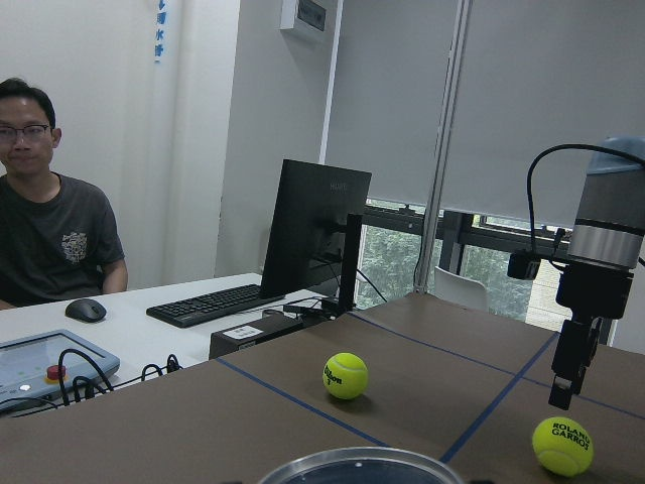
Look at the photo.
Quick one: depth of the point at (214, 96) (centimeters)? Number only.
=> 237.8
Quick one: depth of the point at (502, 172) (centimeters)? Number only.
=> 246.3
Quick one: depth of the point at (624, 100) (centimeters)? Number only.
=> 215.0
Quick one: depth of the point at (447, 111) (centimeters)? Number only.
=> 135.9
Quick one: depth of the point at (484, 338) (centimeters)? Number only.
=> 107.6
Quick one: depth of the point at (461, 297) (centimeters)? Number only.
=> 210.9
